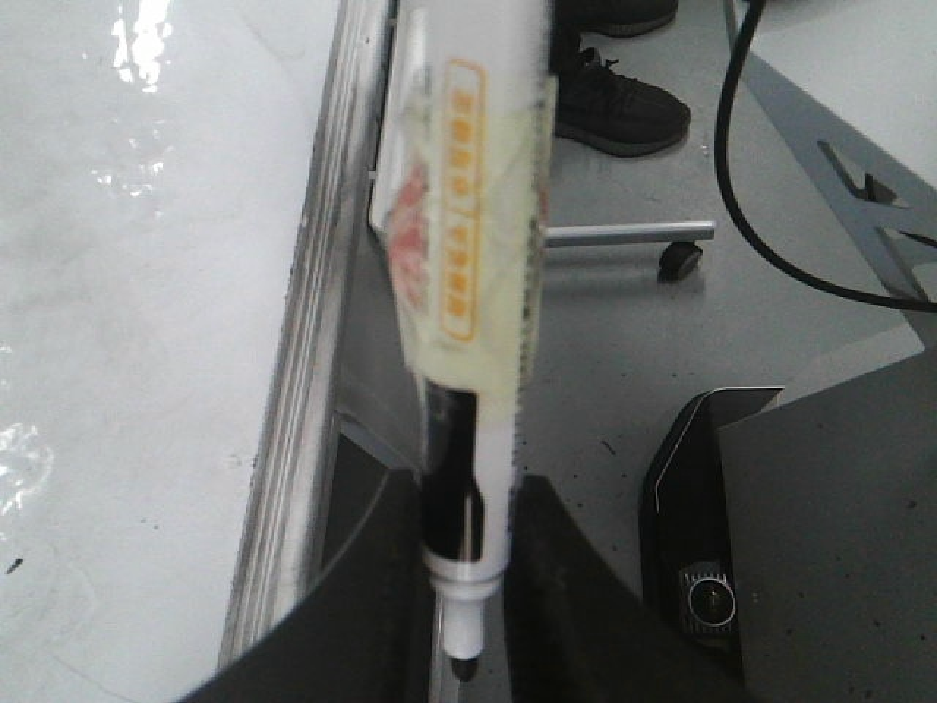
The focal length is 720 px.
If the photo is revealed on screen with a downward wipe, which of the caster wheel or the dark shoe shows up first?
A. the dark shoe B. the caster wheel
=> A. the dark shoe
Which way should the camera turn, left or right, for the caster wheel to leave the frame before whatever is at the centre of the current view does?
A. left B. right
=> A. left
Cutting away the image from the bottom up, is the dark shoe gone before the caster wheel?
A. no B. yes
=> A. no
